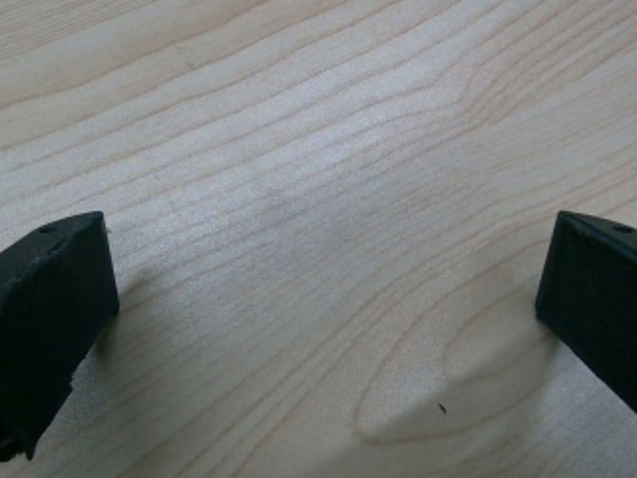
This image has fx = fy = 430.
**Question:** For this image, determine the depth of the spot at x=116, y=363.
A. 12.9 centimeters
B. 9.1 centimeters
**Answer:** B.

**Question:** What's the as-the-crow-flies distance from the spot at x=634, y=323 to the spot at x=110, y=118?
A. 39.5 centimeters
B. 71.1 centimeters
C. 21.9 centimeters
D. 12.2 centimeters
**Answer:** D.

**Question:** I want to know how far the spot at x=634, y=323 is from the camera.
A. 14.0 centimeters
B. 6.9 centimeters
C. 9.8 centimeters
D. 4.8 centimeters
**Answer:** B.

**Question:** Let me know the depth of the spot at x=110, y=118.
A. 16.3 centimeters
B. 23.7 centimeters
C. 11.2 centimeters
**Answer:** C.

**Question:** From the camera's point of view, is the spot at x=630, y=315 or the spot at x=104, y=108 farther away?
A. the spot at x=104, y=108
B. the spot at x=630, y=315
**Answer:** A.

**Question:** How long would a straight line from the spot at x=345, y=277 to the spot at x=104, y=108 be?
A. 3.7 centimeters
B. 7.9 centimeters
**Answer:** B.

